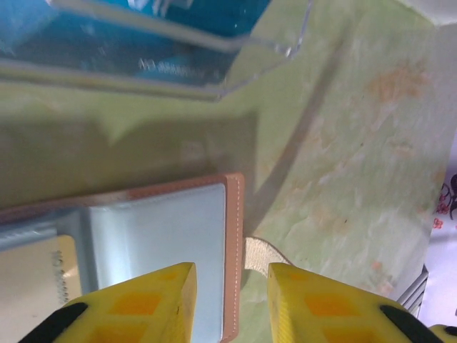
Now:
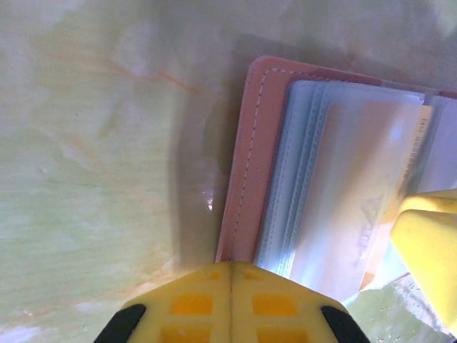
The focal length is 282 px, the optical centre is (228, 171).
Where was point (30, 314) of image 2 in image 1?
out of view
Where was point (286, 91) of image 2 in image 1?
moved
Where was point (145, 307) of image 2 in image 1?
on the gripper
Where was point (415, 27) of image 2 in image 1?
[49, 141]
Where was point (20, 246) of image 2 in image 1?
out of view
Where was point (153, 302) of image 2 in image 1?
on the gripper
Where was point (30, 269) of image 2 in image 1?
out of view
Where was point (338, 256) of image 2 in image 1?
out of view
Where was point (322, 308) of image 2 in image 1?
on the gripper
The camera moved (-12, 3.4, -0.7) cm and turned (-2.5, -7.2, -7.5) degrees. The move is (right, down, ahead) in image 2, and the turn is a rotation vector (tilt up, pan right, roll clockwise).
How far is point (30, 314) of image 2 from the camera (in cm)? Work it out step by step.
In image 1: out of view, so can't triangulate
Depth by eye ≈ 6.8 cm
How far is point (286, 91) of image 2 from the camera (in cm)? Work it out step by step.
In image 1: it moved, so can't triangulate
Depth by eye ≈ 7.9 cm
